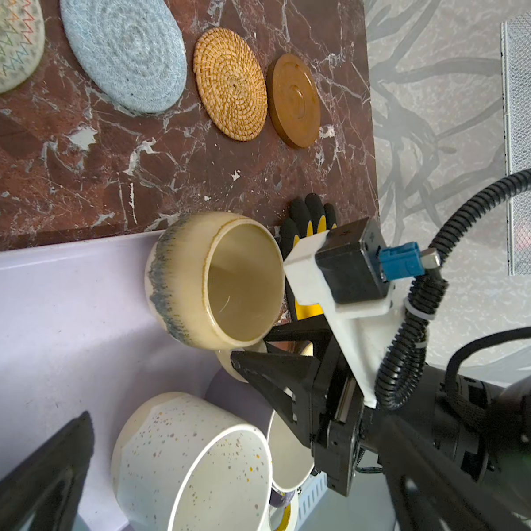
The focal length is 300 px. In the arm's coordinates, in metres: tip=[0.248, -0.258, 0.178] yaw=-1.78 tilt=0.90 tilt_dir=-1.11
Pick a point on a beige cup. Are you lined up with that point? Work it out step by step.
Beige cup: pixel (211, 244)
Going straight down, the gripper lands at: (67, 349)
Offset right in the image ≈ 0.054 m
Offset up in the image ≈ 0.067 m
Image right, in the arm's axes = (cos(yaw), sin(yaw)) = (cos(-1.78), sin(-1.78)) = (-0.208, -0.978)
Image up, in the arm's axes = (-sin(yaw), cos(yaw)) = (0.978, -0.208)
Move = offset right * image right + offset up * image up = 0.054 * (-0.208, -0.978) + 0.067 * (0.978, -0.208) = (0.054, -0.067) m
Goal = tip + move = (0.248, -0.258) + (0.054, -0.067) = (0.302, -0.325) m
Length of the move = sqrt(0.054^2 + (-0.067)^2) = 0.086 m
Lined up (within 0.02 m)? 0.086 >= 0.02, so no
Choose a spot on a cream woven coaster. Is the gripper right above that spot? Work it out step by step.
Cream woven coaster: pixel (228, 74)
Going straight down, the gripper lands at: (67, 349)
Offset right in the image ≈ 0.147 m
Offset up in the image ≈ 0.250 m
Image right, in the arm's axes = (cos(yaw), sin(yaw)) = (cos(-1.78), sin(-1.78)) = (-0.208, -0.978)
Image up, in the arm's axes = (-sin(yaw), cos(yaw)) = (0.978, -0.208)
Move = offset right * image right + offset up * image up = 0.147 * (-0.208, -0.978) + 0.250 * (0.978, -0.208) = (0.214, -0.196) m
Goal = tip + move = (0.248, -0.258) + (0.214, -0.196) = (0.462, -0.454) m
Length of the move = sqrt(0.214^2 + (-0.196)^2) = 0.290 m
Lined up (within 0.02 m)? 0.290 >= 0.02, so no
